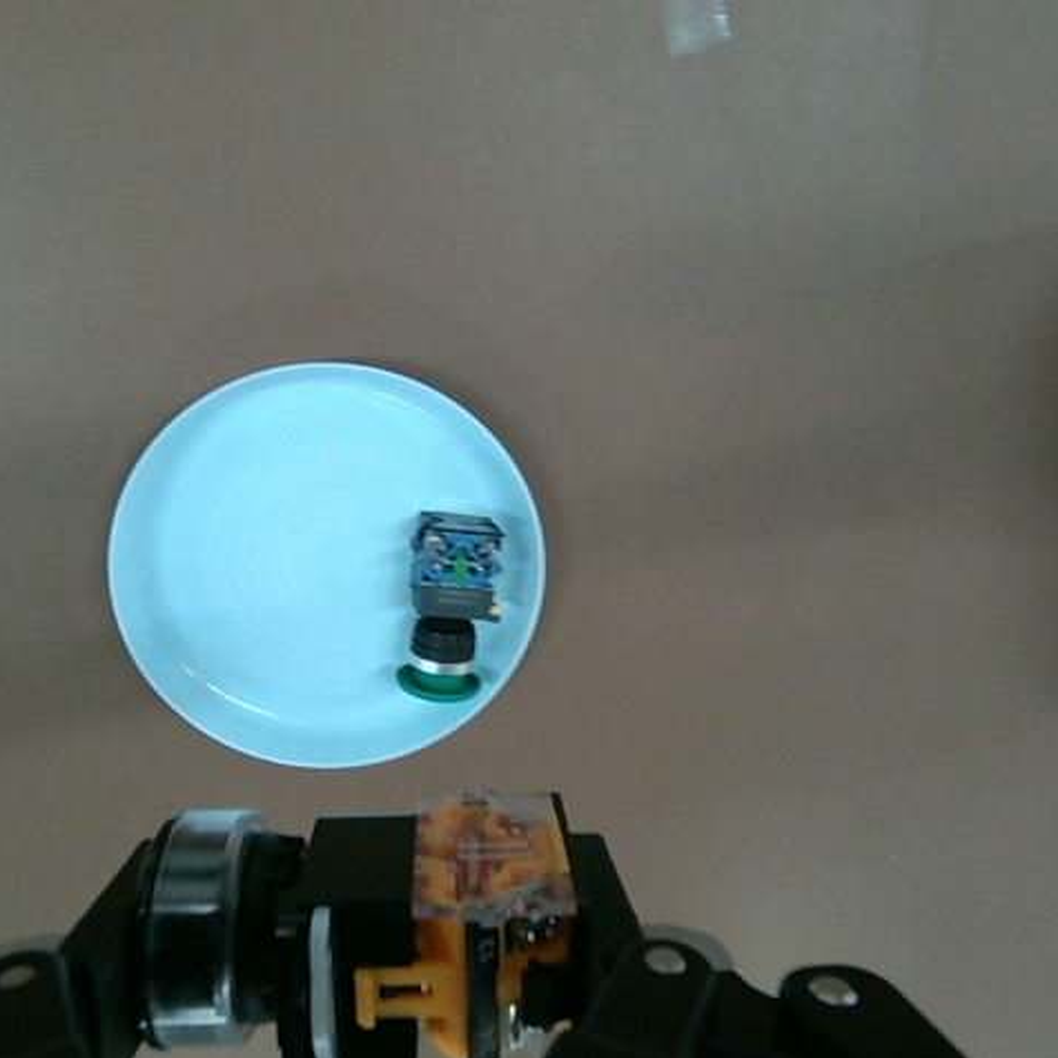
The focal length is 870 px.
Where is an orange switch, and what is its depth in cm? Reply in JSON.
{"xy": [477, 880], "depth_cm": 12.6}
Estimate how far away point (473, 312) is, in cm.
35.9
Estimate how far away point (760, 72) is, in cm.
33.8
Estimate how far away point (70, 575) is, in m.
0.379
